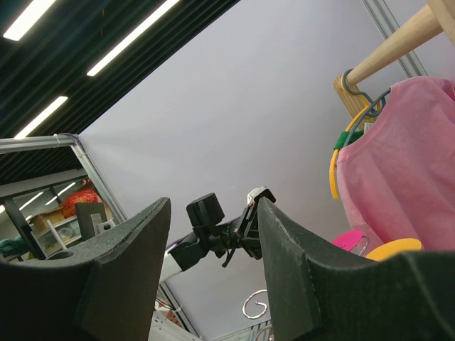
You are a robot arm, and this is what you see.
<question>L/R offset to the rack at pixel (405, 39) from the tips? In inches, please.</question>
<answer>right by 7.5</answer>
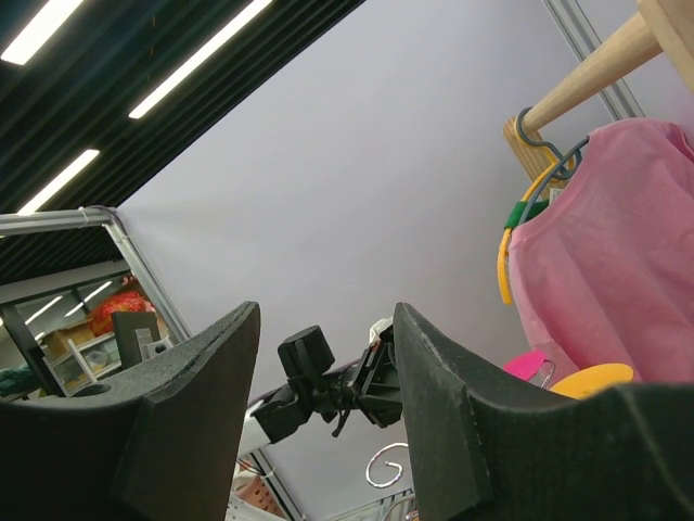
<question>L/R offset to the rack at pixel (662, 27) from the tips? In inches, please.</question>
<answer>right by 6.3</answer>
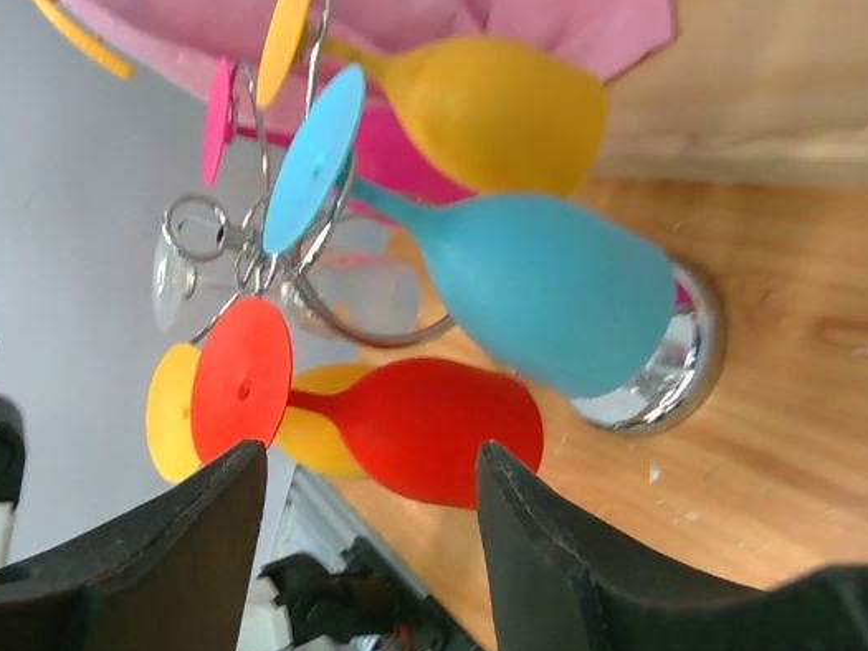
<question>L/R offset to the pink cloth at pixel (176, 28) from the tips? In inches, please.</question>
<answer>left by 6.1</answer>
